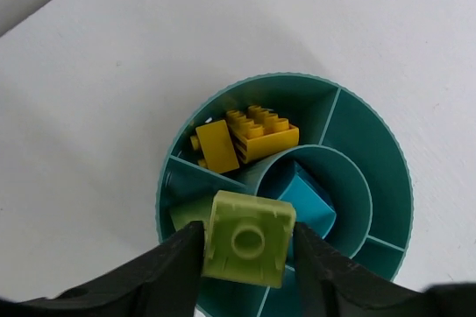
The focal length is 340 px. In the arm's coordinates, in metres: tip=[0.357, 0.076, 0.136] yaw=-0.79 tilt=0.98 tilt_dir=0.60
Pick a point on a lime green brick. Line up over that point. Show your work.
Lime green brick: at (248, 237)
Spot straight below the gripper: (245, 228)
Error right in the picture ~ -0.002 m
Error up in the picture ~ -0.004 m
Picture right, in the arm's axes = (cos(yaw), sin(yaw)) = (cos(-0.79), sin(-0.79)) = (0.704, -0.710)
Picture up, in the arm's axes = (-sin(yaw), cos(yaw)) = (0.710, 0.704)
Move = error right * picture right + error up * picture up = -0.002 * (0.704, -0.710) + (-0.004) * (0.710, 0.704) = (-0.004, -0.001) m
New position = tip + move = (0.357, 0.076) + (-0.004, -0.001) = (0.353, 0.075) m
Length of the move = sqrt((-0.004)**2 + (-0.001)**2) = 0.004 m
Lined up to begin with (within 0.02 m)? 0.004 < 0.02, so yes
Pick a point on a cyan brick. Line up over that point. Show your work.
Cyan brick: at (305, 199)
Spot straight below the gripper: (245, 228)
Error right in the picture ~ 0.036 m
Error up in the picture ~ 0.014 m
Picture right, in the arm's axes = (cos(yaw), sin(yaw)) = (cos(-0.79), sin(-0.79)) = (0.704, -0.710)
Picture up, in the arm's axes = (-sin(yaw), cos(yaw)) = (0.710, 0.704)
Move = error right * picture right + error up * picture up = 0.036 * (0.704, -0.710) + 0.014 * (0.710, 0.704) = (0.035, -0.016) m
New position = tip + move = (0.357, 0.076) + (0.035, -0.016) = (0.392, 0.060) m
Length of the move = sqrt(0.035**2 + (-0.016)**2) = 0.038 m
Lined up to begin with (within 0.02 m)? 0.038 >= 0.02, so no
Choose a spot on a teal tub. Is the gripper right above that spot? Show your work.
Teal tub: at (374, 144)
Spot straight below the gripper: (245, 228)
Error right in the picture ~ 0.092 m
Error up in the picture ~ 0.049 m
Picture right, in the arm's axes = (cos(yaw), sin(yaw)) = (cos(-0.79), sin(-0.79)) = (0.704, -0.710)
Picture up, in the arm's axes = (-sin(yaw), cos(yaw)) = (0.710, 0.704)
Move = error right * picture right + error up * picture up = 0.092 * (0.704, -0.710) + 0.049 * (0.710, 0.704) = (0.100, -0.031) m
New position = tip + move = (0.357, 0.076) + (0.100, -0.031) = (0.457, 0.045) m
Length of the move = sqrt(0.100**2 + (-0.031)**2) = 0.105 m
Lined up (within 0.02 m)? 0.105 >= 0.02, so no
